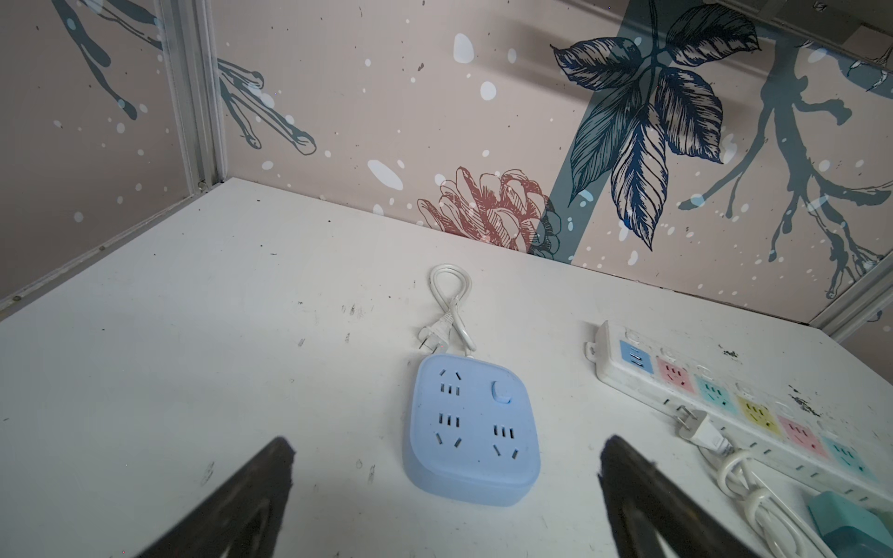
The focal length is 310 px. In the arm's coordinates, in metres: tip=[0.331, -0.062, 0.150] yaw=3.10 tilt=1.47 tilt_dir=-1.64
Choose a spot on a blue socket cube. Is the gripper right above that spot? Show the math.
Blue socket cube: pixel (473, 424)
Where the gripper would land: below the image
Gap right in the image ≈ 0.053 m
Gap up in the image ≈ 0.085 m
Image right, in the arm's axes = (cos(yaw), sin(yaw)) = (cos(3.10), sin(3.10)) = (-0.999, 0.042)
Image up, in the arm's axes = (-sin(yaw), cos(yaw)) = (-0.042, -0.999)
Move = gap right · image right + gap up · image up = 0.053 · (-0.999, 0.042) + 0.085 · (-0.042, -0.999) = (-0.057, -0.083) m
Goal = tip + move = (0.331, -0.062) + (-0.057, -0.083) = (0.274, -0.145) m
Distance to move = √((-0.057)² + (-0.083)²) = 0.101 m
Lined up (within 0.02 m)? 0.101 ≥ 0.02, so no
